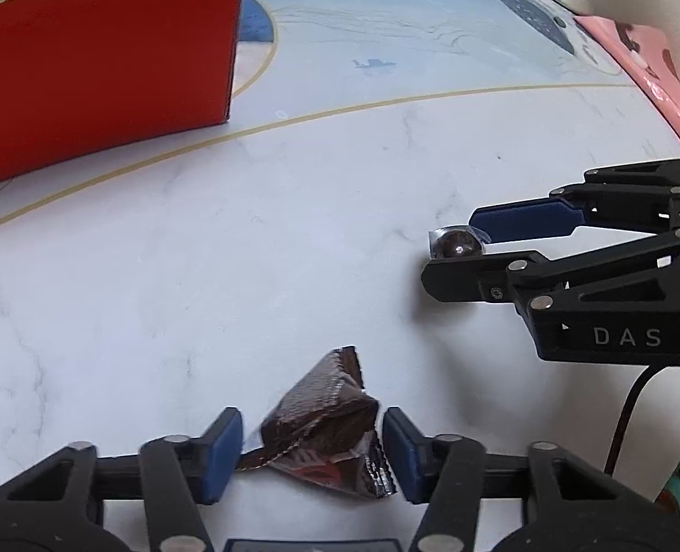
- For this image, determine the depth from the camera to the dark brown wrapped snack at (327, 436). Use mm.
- 138 millimetres.
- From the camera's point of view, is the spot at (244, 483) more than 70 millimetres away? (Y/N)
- Y.
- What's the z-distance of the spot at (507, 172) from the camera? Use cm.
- 28.3 centimetres.
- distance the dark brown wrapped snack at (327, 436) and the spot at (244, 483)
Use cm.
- 4.7 centimetres.
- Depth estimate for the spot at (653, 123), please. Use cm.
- 45.1 centimetres.
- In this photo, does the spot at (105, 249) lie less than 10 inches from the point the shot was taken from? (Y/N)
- Y.
